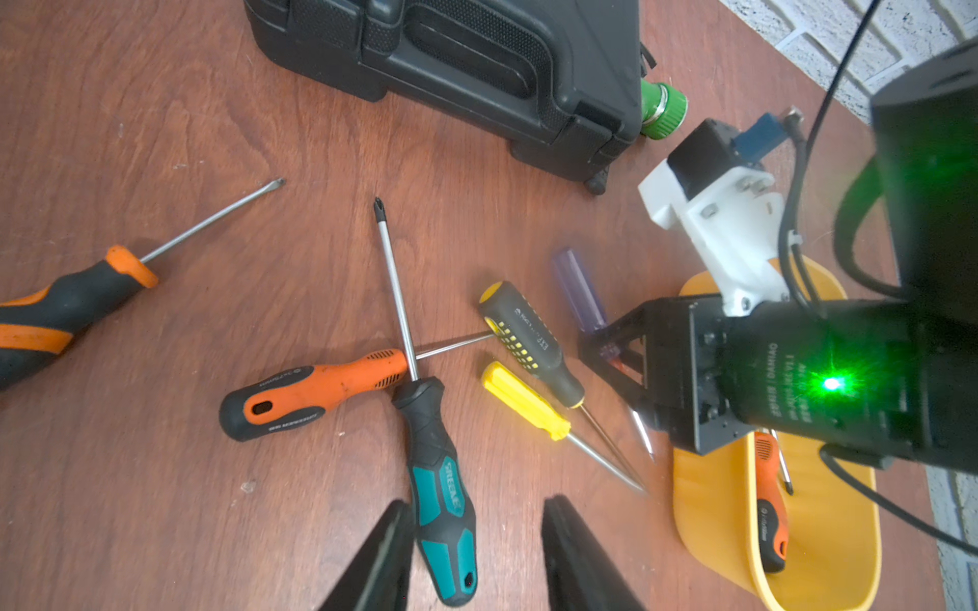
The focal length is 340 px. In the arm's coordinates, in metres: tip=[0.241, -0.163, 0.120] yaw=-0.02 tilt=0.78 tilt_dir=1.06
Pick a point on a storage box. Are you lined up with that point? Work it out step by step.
Storage box: at (709, 507)
Spot straight below the gripper: (405, 452)
Gap right in the picture ≈ 0.209 m
Gap up in the picture ≈ -0.046 m
Picture right, in the arm's axes = (cos(yaw), sin(yaw)) = (cos(-0.02), sin(-0.02)) = (1.000, -0.020)
Picture up, in the arm's axes = (-sin(yaw), cos(yaw)) = (0.020, 1.000)
Move = gap right · picture right + gap up · picture up = 0.209 · (1.000, -0.020) + (-0.046) · (0.020, 1.000) = (0.208, -0.050) m
Target = tip + move = (0.241, -0.163) + (0.208, -0.050) = (0.449, -0.213) m
Distance to move = √(0.208² + (-0.050)²) = 0.214 m
Lined up (within 0.02 m)? 0.214 ≥ 0.02, so no
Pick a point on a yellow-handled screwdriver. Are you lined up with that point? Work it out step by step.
Yellow-handled screwdriver: at (524, 398)
Spot straight below the gripper: (405, 452)
Gap right in the picture ≈ 0.074 m
Gap up in the picture ≈ 0.024 m
Picture right, in the arm's axes = (cos(yaw), sin(yaw)) = (cos(-0.02), sin(-0.02)) = (1.000, -0.020)
Picture up, in the arm's axes = (-sin(yaw), cos(yaw)) = (0.020, 1.000)
Move = gap right · picture right + gap up · picture up = 0.074 · (1.000, -0.020) + 0.024 · (0.020, 1.000) = (0.074, 0.023) m
Target = tip + move = (0.241, -0.163) + (0.074, 0.023) = (0.315, -0.140) m
Distance to move = √(0.074² + 0.023²) = 0.077 m
Lined up (within 0.02 m)? 0.077 ≥ 0.02, so no
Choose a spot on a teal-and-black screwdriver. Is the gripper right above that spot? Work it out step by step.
Teal-and-black screwdriver: at (441, 492)
Spot straight below the gripper: (405, 452)
Gap right in the picture ≈ 0.016 m
Gap up in the picture ≈ -0.017 m
Picture right, in the arm's axes = (cos(yaw), sin(yaw)) = (cos(-0.02), sin(-0.02)) = (1.000, -0.020)
Picture up, in the arm's axes = (-sin(yaw), cos(yaw)) = (0.020, 1.000)
Move = gap right · picture right + gap up · picture up = 0.016 · (1.000, -0.020) + (-0.017) · (0.020, 1.000) = (0.016, -0.017) m
Target = tip + move = (0.241, -0.163) + (0.016, -0.017) = (0.257, -0.180) m
Distance to move = √(0.016² + (-0.017)²) = 0.023 m
Lined up (within 0.02 m)? 0.023 ≥ 0.02, so no
